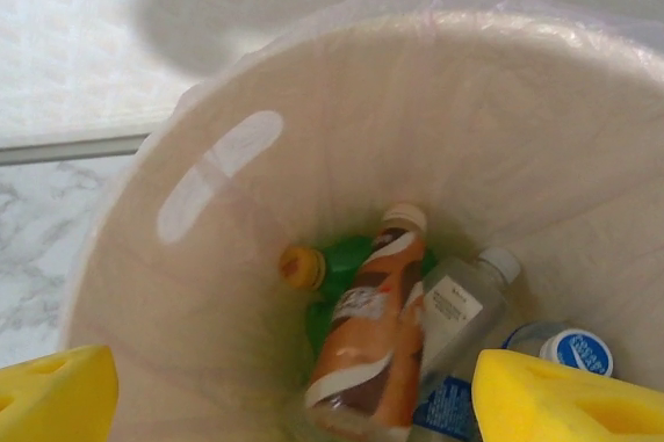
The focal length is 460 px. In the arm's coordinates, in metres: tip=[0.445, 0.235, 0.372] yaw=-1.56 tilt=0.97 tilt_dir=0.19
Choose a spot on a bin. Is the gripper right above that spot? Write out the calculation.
Bin: pixel (211, 204)
Spot straight below the gripper: (380, 421)
Offset right in the image ≈ -0.073 m
Offset up in the image ≈ 0.102 m
Image right, in the arm's axes = (cos(yaw), sin(yaw)) = (cos(-1.56), sin(-1.56)) = (0.011, -1.000)
Image up, in the arm's axes = (-sin(yaw), cos(yaw)) = (1.000, 0.011)
Move = offset right * image right + offset up * image up = -0.073 * (0.011, -1.000) + 0.102 * (1.000, 0.011) = (0.101, 0.074) m
Goal = tip + move = (0.445, 0.235) + (0.101, 0.074) = (0.546, 0.309) m
Length of the move = sqrt(0.101^2 + 0.074^2) = 0.125 m
Lined up (within 0.02 m)? 0.125 >= 0.02, so no
